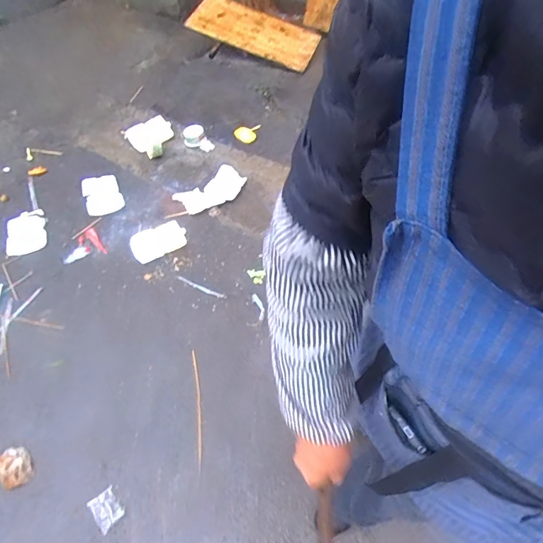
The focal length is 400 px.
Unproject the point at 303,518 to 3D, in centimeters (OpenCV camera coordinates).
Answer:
(8.8, 67.7, 109.3)

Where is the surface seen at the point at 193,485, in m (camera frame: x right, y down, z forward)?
(-0.226, 0.623, 1.163)

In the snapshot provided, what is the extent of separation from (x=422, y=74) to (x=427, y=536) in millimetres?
1298

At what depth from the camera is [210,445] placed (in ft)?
3.986

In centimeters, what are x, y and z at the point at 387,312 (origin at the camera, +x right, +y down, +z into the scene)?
(8.1, 2.9, 27.8)

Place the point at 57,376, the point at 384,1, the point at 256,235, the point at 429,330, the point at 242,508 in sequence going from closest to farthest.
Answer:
the point at 384,1, the point at 429,330, the point at 242,508, the point at 57,376, the point at 256,235

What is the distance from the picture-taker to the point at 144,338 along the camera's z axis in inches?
55.87

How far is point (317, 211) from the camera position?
32.7 cm

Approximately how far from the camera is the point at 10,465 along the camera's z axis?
118.0 centimetres

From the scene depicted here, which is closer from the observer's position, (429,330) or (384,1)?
(384,1)

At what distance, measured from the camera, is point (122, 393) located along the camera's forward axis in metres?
1.311

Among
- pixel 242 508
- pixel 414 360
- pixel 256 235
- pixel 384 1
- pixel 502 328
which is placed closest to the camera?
pixel 384 1

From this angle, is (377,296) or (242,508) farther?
(242,508)

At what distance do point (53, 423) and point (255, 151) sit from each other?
5.193ft

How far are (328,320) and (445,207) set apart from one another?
24.1 cm

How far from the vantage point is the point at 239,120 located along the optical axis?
7.901 ft

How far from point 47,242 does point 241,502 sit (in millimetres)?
1308

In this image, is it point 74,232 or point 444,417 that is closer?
point 444,417

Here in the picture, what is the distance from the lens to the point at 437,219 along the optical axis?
7.83 inches

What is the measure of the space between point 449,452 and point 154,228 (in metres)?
1.482

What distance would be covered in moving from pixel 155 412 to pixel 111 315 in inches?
16.13

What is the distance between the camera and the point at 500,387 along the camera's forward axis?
0.730ft

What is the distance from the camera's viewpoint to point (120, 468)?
118.4 cm
